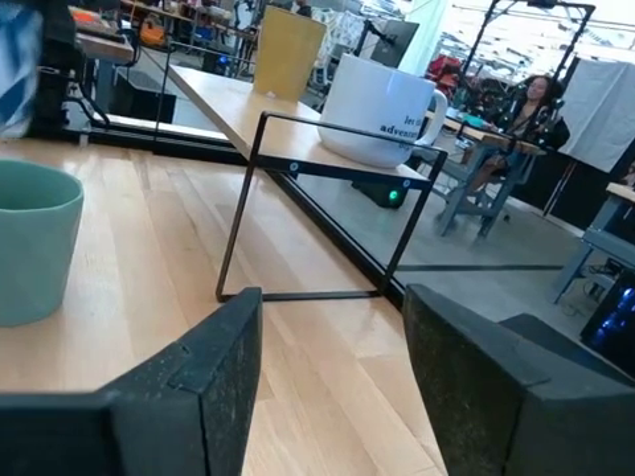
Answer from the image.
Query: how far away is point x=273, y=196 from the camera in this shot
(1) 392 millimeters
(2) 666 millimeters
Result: 2
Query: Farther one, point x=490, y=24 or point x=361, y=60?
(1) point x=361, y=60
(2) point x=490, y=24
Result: 2
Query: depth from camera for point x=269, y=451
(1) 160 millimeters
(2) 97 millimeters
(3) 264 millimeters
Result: 3
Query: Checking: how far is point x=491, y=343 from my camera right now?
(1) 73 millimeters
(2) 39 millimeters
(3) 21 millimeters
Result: 1
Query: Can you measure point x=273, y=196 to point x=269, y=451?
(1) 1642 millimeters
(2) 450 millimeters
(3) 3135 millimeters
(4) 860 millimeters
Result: 2
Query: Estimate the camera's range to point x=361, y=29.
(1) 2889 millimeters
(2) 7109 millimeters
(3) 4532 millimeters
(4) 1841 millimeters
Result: 3
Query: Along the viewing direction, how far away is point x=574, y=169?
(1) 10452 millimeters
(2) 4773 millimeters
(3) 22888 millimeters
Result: 2
